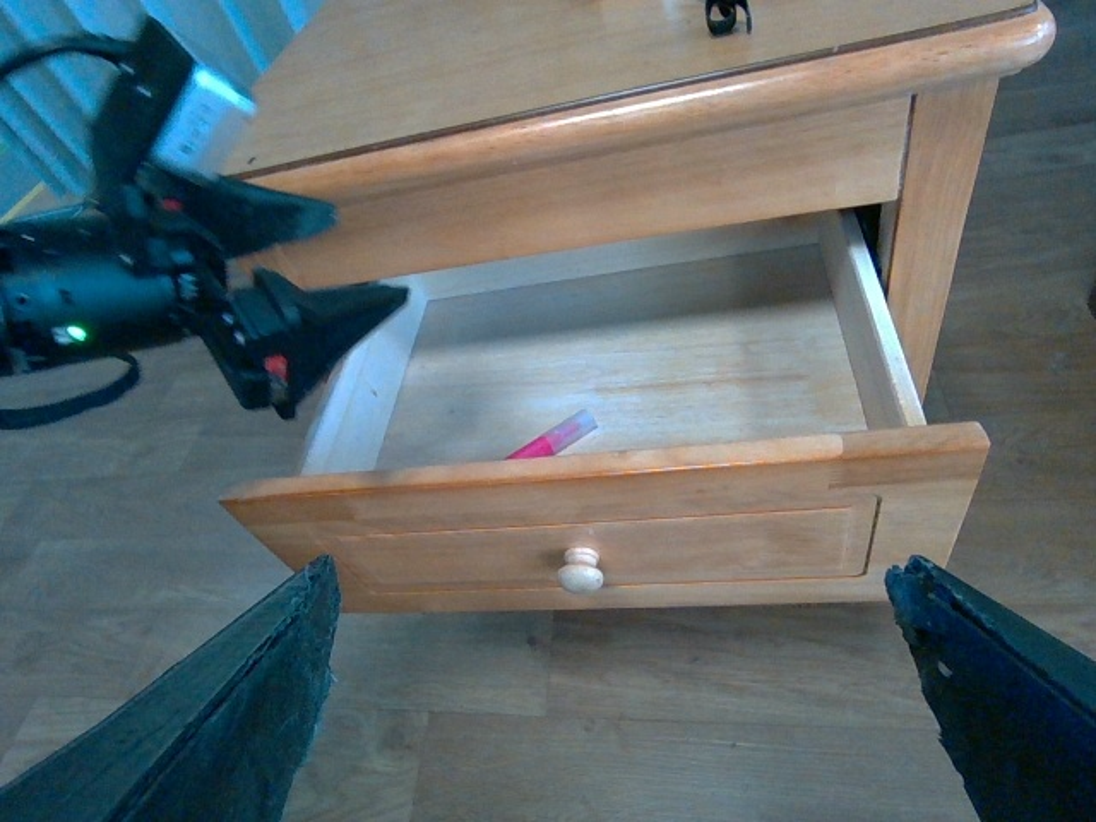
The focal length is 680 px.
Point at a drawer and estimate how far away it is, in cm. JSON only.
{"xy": [762, 463], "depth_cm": 28.9}
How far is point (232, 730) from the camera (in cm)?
7.1
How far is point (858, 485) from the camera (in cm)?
29.3
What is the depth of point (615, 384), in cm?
48.8
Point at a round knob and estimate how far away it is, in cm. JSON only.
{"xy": [579, 577], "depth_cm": 34.5}
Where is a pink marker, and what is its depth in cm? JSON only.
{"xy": [576, 427], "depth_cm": 46.3}
